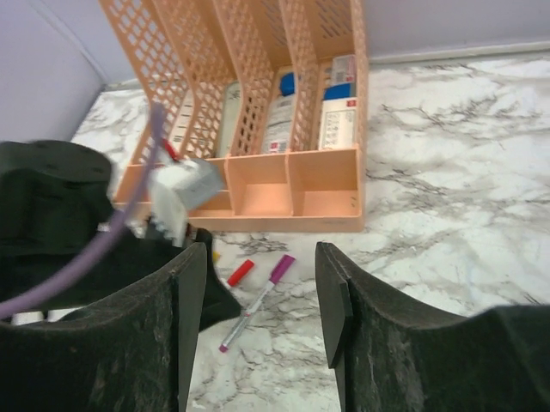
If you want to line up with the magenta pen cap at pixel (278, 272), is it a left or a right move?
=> Right.
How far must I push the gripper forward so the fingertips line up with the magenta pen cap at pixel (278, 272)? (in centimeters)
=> 12.6 centimeters.
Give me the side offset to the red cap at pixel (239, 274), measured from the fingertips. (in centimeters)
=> 3.9 centimeters to the left.
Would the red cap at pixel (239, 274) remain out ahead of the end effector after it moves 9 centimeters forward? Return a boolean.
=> True
